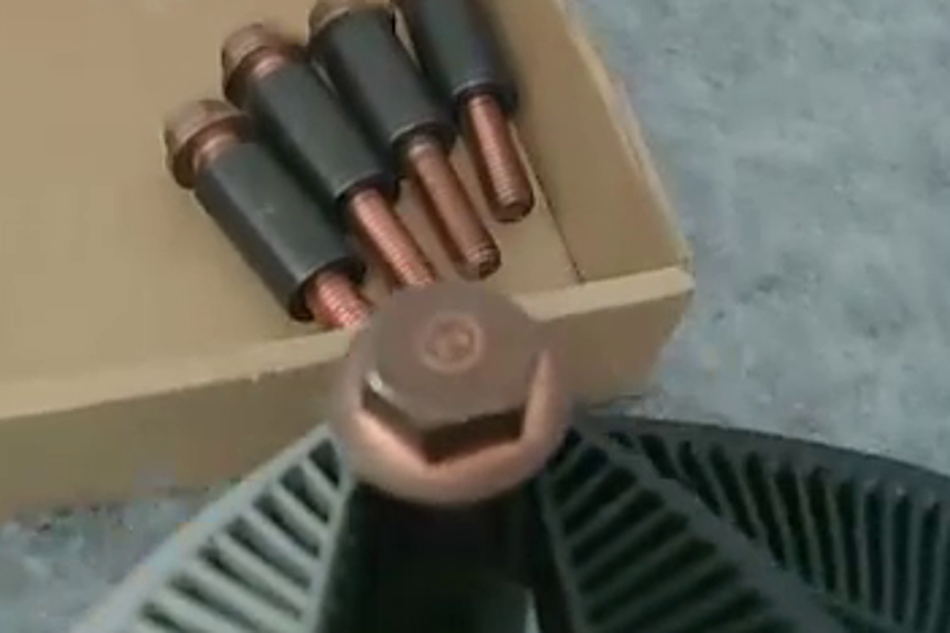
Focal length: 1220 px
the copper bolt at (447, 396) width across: 0.02 meters
